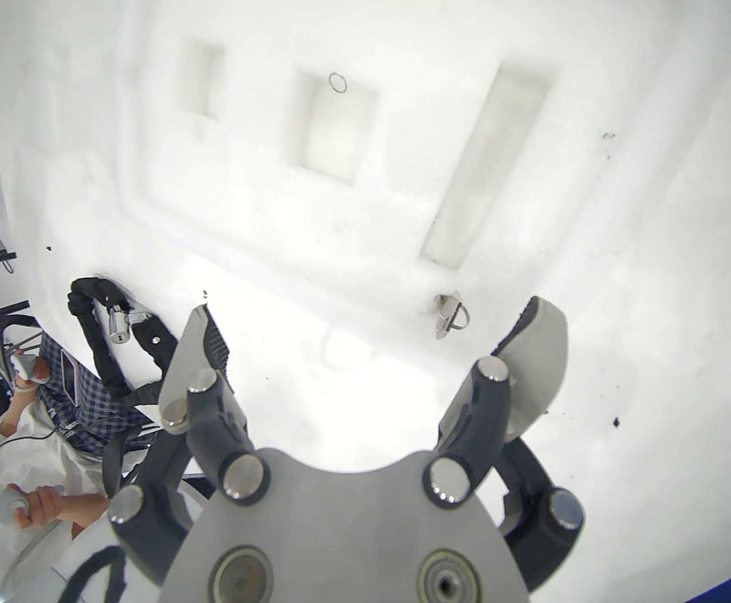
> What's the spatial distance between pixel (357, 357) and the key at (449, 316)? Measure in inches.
My estimate is 4.0 in.
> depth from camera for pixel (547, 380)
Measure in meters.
That's 0.078 m.
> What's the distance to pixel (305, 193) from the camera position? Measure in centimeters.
It's roughly 16.8 cm from the lens.
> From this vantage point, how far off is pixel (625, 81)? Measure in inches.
It's roughly 3.8 in from the lens.
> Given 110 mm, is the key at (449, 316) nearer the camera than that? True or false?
false
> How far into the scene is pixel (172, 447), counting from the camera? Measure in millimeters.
Estimated at 79 mm.
